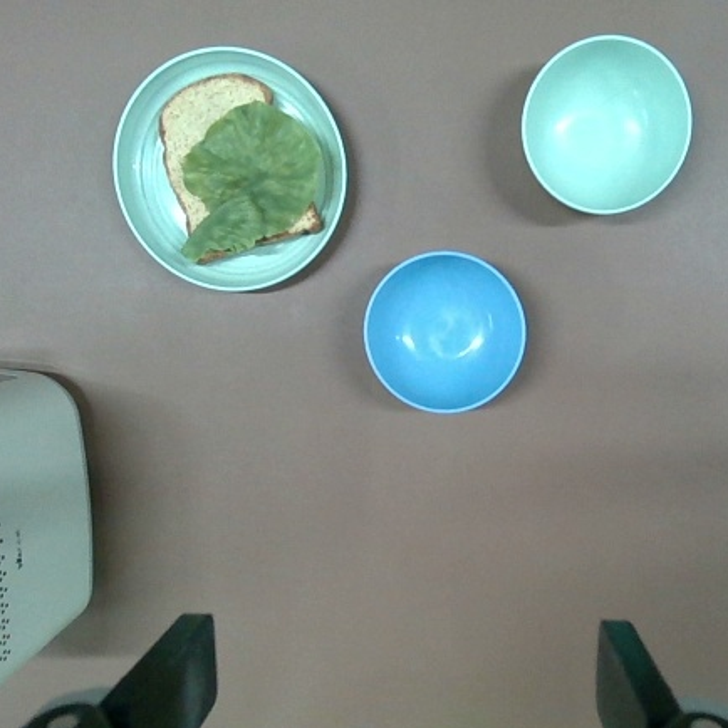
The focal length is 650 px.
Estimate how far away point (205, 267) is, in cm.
57.6
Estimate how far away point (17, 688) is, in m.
0.67
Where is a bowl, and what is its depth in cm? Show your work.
Pixel: (608, 109)
Endpoints: (607, 36), (607, 213)
Size in the image = 213 - 36 = 177 px
Real size ≈ 13.5 cm
Depth = focal length * real size / size in the image = 650 * 13.5 / 177 = 49.6 cm
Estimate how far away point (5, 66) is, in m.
0.56
